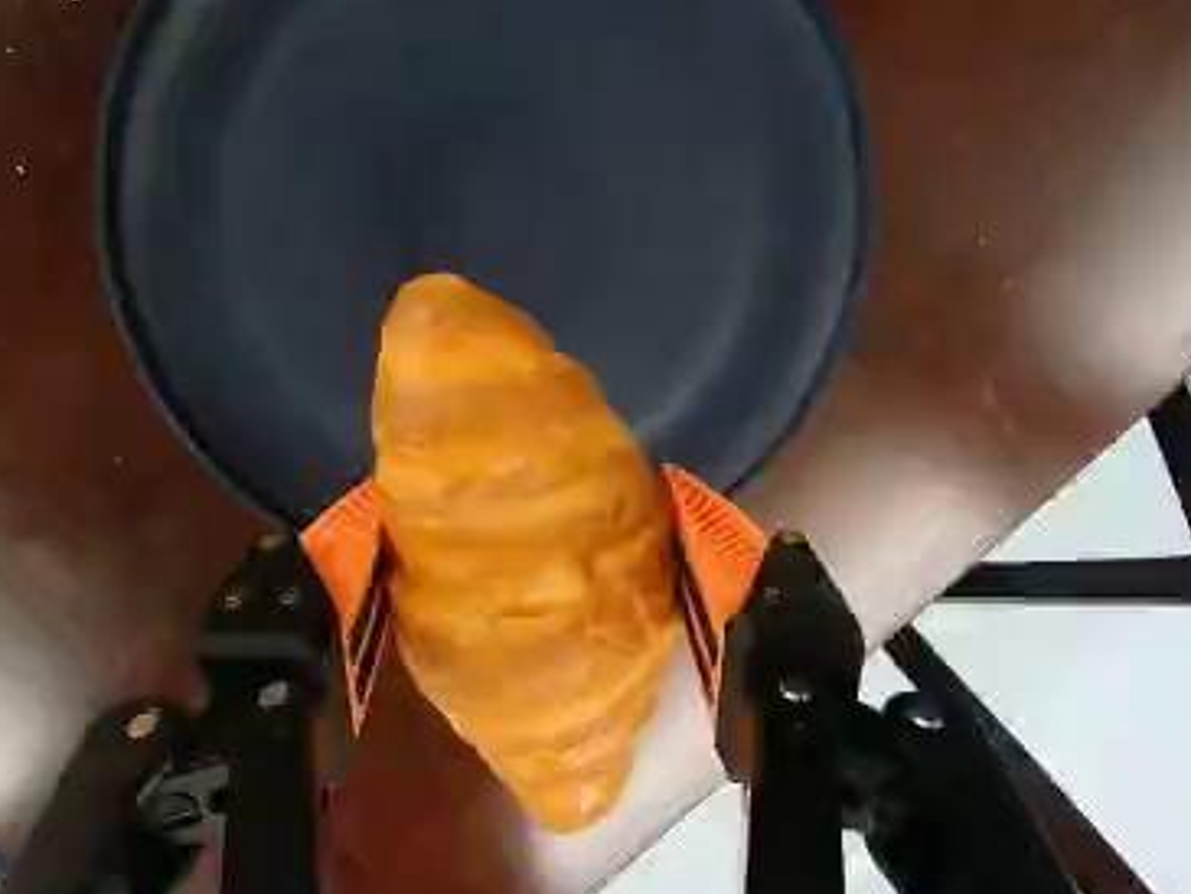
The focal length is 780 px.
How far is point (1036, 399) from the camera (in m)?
0.298
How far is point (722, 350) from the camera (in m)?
0.281
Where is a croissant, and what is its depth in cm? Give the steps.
Position in the image: (523, 549)
Edges: (388, 570), (670, 530)
Apparent size = sqrt((670 - 388)^2 + (570 - 530)^2) = 285 px
Real size ≈ 5.9 cm
Depth = focal length * real size / apparent size = 780 * 5.9 / 285 = 16.1 cm
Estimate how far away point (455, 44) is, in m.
0.257
